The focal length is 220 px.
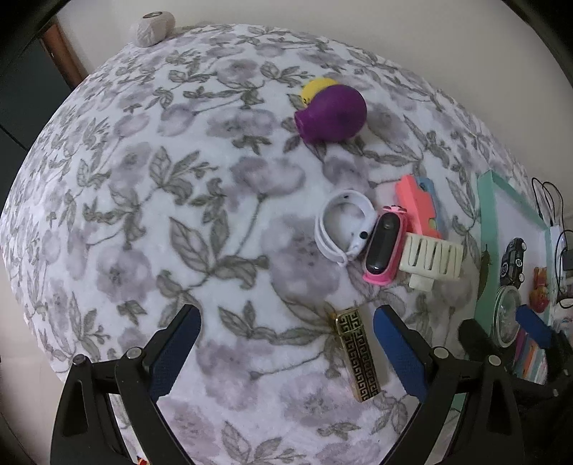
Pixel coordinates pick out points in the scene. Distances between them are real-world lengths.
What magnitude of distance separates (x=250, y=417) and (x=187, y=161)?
240 millimetres

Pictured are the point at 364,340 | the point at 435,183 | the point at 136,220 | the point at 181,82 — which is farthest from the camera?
the point at 181,82

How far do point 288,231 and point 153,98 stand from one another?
0.893 ft

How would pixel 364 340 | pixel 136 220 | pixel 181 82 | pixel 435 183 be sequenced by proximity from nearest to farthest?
pixel 364 340 → pixel 136 220 → pixel 435 183 → pixel 181 82

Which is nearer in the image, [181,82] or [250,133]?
[250,133]

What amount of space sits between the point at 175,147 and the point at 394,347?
9.75 inches

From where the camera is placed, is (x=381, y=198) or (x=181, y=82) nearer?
(x=381, y=198)

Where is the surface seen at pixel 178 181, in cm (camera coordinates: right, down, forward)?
(-10.2, -6.1, 18.4)

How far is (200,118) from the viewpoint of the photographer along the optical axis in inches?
8.03

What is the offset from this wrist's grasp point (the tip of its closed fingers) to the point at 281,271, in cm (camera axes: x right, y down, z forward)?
(-0.3, -1.5, 4.0)

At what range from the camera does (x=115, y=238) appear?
0.555 ft

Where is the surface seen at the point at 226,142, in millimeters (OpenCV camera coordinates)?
(-59, -103, 196)

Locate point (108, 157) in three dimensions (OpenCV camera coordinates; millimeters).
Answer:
(-220, -109, 190)

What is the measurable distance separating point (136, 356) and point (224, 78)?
311 millimetres

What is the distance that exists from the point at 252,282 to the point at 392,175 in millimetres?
168

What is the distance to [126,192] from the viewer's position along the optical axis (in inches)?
7.09

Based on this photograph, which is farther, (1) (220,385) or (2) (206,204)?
(2) (206,204)

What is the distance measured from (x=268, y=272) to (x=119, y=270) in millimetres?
142

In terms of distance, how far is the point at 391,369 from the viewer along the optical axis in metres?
0.154

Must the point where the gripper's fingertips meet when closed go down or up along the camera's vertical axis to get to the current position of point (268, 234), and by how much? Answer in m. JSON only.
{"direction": "up", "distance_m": 0.044}

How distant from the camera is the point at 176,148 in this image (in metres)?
0.193

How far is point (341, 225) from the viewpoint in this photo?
18.0cm

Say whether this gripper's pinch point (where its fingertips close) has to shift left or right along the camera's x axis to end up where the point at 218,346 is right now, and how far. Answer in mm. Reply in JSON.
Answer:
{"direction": "left", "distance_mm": 53}

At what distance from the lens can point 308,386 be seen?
14.9 cm

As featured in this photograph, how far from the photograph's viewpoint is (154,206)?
17.8 cm

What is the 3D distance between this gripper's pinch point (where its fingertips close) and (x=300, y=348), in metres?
0.053

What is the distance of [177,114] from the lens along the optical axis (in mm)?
206
